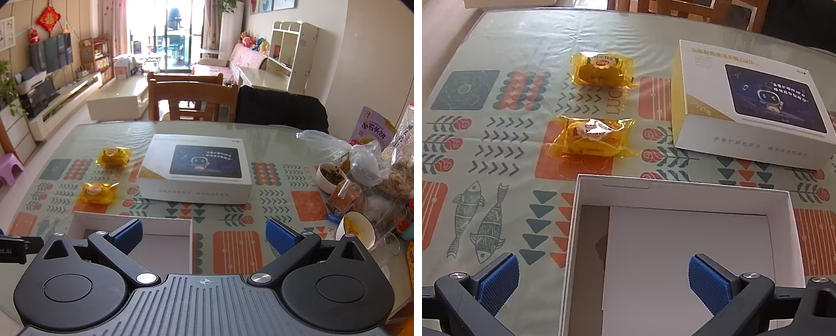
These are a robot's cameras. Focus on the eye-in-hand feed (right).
What's the depth of point (x=504, y=26) in this frame, in m? No need to be exact. Answer in JSON.
Answer:
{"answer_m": 0.59}
Checking: how far is the open white cardboard box tray at (x=677, y=191) from my camera right now, in m? No need to be exact. Answer in JSON.
Answer:
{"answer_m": 0.35}
Please tell me the depth of point (x=826, y=36) as seen from the camera. In m, please. No need to be exact. Answer in JSON.
Answer:
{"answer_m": 0.72}
Please report how much more distance separates the camera from point (x=429, y=48) than from point (x=789, y=285). In m, please. No need to be exact. Answer in JSON.
Answer:
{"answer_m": 1.41}
How much distance separates the camera from point (x=558, y=101), in m? No need to be exact. Answer in JSON.
Answer:
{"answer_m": 0.48}
How far from the camera would you say point (x=489, y=80) is, in m? No need to be exact. Answer in JSON.
Answer:
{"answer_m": 0.49}
